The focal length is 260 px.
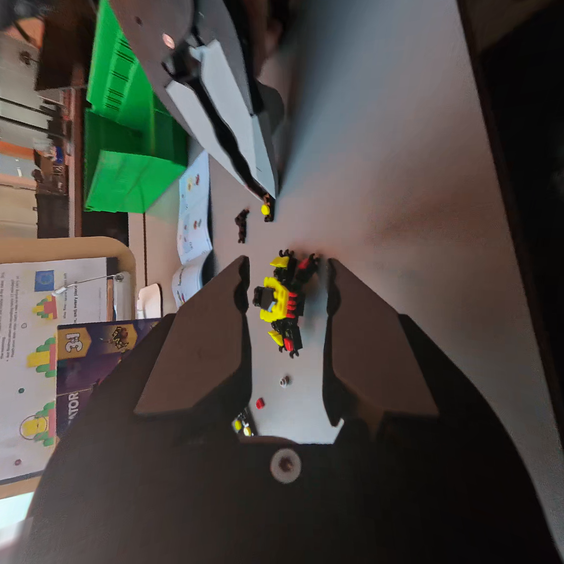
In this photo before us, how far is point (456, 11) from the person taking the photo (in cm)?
12.2

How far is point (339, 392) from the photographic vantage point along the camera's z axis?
0.228ft

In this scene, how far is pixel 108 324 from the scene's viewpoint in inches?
12.97

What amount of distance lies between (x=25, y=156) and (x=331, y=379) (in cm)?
743.0

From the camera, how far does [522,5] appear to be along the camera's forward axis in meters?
0.105

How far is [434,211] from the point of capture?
127mm

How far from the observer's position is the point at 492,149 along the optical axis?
110mm

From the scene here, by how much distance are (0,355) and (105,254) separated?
18.5 cm

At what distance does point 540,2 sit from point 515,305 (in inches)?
4.78

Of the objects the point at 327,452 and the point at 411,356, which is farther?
the point at 411,356

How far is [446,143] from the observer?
0.124 m

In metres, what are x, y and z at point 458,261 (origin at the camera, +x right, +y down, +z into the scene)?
(0.082, -0.010, 0.119)

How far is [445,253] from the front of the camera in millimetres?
123

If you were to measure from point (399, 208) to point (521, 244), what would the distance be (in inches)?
2.21

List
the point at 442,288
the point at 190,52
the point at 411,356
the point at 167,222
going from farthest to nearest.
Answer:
the point at 167,222
the point at 190,52
the point at 442,288
the point at 411,356

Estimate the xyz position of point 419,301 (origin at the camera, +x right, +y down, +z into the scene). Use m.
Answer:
(0.071, 0.010, 0.132)

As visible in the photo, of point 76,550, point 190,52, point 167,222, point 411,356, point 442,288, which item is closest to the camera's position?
point 76,550

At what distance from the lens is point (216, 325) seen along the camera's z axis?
88mm

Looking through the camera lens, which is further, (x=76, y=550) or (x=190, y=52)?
(x=190, y=52)

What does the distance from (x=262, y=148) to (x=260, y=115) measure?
0.020 m

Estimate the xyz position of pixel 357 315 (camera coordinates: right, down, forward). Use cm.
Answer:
(2.7, 1.2, 9.2)

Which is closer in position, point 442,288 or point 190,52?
point 442,288

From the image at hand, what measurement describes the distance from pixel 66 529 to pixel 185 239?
1.164 feet
